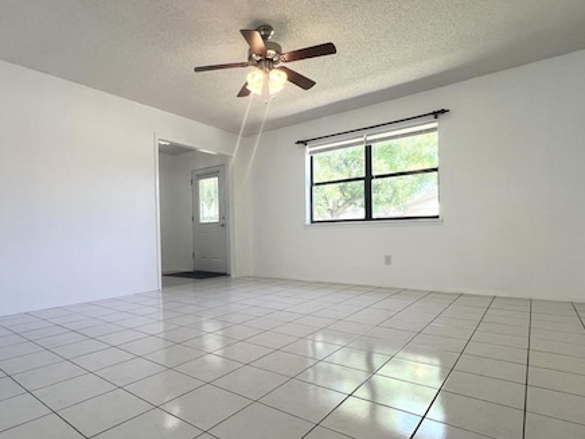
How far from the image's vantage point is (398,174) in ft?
15.7

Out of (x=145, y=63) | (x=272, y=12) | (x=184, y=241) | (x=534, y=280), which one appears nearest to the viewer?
(x=272, y=12)

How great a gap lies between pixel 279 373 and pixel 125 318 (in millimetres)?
1837

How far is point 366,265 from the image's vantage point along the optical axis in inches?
192

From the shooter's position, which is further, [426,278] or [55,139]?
[426,278]

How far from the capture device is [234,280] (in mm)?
5421

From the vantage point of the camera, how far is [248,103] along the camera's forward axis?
4540mm

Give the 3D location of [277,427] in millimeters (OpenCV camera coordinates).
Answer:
(-69, 842, 1296)

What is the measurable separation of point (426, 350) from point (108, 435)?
191 centimetres

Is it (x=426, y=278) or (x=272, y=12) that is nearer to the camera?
(x=272, y=12)

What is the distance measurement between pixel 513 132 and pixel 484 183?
578 millimetres

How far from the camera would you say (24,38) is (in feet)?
8.91

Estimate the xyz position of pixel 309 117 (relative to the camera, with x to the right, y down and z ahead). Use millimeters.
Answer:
(196, -1520, 5306)

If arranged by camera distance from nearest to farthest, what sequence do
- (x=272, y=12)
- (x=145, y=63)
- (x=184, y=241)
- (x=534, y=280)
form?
(x=272, y=12), (x=145, y=63), (x=534, y=280), (x=184, y=241)

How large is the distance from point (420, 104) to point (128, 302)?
14.1 feet

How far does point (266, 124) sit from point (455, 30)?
2905 mm

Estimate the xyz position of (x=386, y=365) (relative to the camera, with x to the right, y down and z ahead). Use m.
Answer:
(0.52, 0.85, 1.98)

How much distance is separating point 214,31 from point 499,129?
324 cm

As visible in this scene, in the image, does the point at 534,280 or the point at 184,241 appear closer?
the point at 534,280

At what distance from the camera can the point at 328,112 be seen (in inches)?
202

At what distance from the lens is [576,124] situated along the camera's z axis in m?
3.84

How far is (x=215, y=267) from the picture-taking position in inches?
247

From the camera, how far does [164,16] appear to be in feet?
8.62
